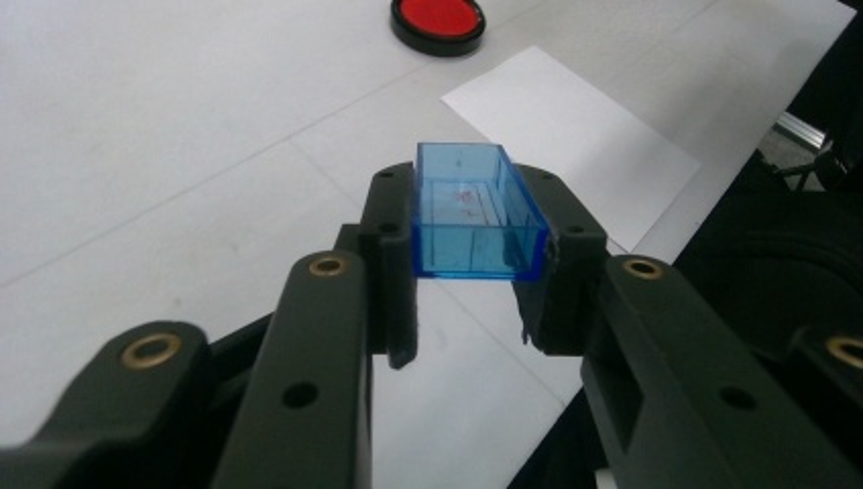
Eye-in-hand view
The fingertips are 4.1 inches off the table.
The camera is 7.6 inches above the table.
